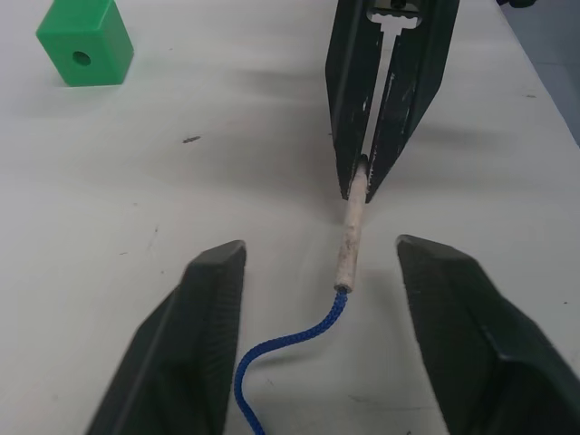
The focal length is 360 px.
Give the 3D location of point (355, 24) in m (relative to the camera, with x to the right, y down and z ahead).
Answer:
(0.019, -0.056, 0.103)

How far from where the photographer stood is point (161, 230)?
0.408 feet

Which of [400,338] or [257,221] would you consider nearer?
[400,338]

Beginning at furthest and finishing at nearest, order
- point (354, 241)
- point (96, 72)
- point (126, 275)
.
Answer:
point (96, 72) → point (126, 275) → point (354, 241)

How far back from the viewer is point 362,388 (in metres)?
0.095

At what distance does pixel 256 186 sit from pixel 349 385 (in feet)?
0.244

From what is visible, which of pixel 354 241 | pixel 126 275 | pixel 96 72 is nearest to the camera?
pixel 354 241

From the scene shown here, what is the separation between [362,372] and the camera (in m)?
0.097

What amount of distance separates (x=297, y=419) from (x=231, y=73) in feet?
0.498

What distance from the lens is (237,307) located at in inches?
3.39

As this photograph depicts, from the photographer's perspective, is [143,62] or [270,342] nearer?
[270,342]

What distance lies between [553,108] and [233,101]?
146 mm

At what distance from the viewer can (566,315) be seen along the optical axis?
0.106 m

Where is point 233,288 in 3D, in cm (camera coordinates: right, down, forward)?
(-1.3, 1.7, 8.2)

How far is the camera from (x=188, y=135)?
152 mm

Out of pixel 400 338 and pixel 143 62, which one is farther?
pixel 143 62

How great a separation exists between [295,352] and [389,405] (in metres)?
0.028

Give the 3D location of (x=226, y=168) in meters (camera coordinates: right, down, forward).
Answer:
(-0.025, -0.019, 0.140)

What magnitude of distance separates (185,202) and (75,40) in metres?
0.093

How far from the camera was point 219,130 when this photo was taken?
153 millimetres

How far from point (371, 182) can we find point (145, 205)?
0.266 ft

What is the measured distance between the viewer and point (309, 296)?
4.28 inches

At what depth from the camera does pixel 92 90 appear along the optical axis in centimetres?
17.2
